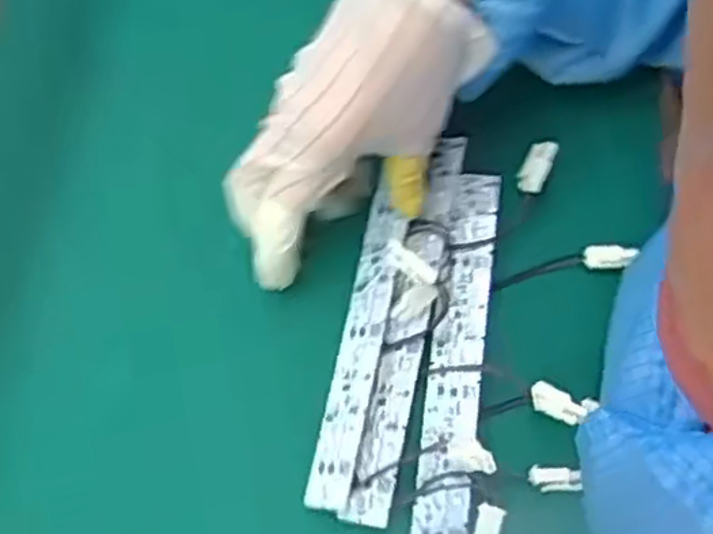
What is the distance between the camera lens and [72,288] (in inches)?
19.83

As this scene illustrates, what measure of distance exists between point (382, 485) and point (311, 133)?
156 millimetres

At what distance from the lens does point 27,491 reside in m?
0.490

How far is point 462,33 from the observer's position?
362 mm

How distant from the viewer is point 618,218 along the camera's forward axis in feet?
1.429

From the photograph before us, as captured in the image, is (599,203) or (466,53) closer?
(466,53)

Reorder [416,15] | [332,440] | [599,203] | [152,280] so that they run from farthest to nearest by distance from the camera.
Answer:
[152,280] → [599,203] → [332,440] → [416,15]

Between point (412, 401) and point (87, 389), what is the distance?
212 millimetres

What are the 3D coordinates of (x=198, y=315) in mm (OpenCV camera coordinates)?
(-95, 30, 532)

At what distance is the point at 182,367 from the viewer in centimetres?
53.0

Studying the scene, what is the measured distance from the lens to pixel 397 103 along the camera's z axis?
369 millimetres

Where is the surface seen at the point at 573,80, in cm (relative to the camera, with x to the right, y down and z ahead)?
(11.0, -9.4, 44.5)

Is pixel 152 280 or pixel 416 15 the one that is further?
pixel 152 280

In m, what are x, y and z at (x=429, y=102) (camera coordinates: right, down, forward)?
(0.031, -0.070, 0.378)

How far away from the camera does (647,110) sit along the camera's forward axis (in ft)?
1.479

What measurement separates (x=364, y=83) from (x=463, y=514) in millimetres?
191

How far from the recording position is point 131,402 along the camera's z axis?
51.8 cm

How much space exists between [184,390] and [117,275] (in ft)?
0.261

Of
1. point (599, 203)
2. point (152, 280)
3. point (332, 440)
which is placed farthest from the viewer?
point (152, 280)

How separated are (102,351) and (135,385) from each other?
2.8 cm

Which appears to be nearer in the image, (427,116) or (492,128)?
(427,116)

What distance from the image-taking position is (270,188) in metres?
0.380

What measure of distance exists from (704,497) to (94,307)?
0.363 metres
